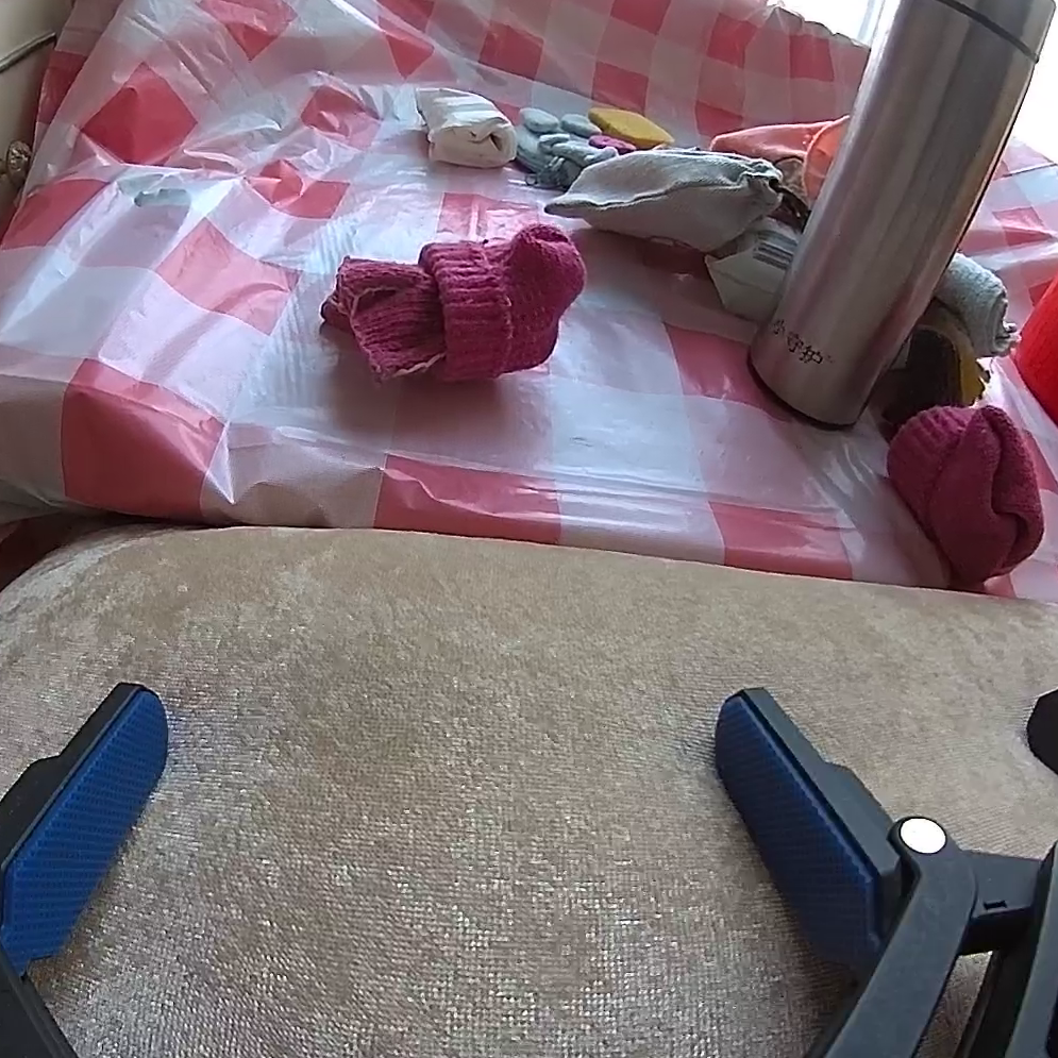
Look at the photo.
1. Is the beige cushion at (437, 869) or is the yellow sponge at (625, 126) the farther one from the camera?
The yellow sponge sits farther back.
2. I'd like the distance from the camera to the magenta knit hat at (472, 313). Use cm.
21.1 cm or so.
